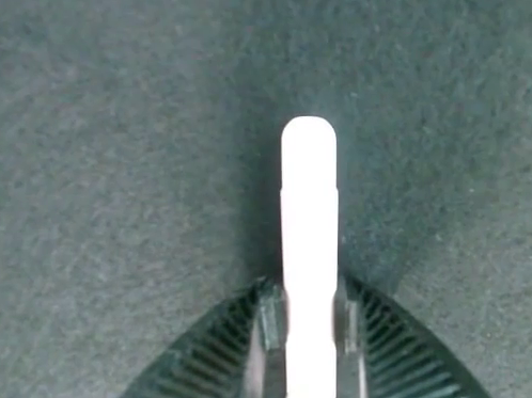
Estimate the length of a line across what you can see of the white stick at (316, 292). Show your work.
Real size ≈ 1.3 cm
Edges: (286, 292), (334, 292)
Size in pixels = 334 - 286 = 48 px
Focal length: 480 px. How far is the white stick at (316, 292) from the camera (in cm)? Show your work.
Distance = focal length * real size / size in pixels = 480 * 1.3 / 48 = 13.0 cm
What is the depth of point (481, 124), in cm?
12.5
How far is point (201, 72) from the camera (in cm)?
11.8
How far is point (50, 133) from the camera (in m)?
0.122
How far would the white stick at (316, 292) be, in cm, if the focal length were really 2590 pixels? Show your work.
Distance = focal length * real size / size in pixels = 2590 * 1.3 / 48 = 70.1 cm
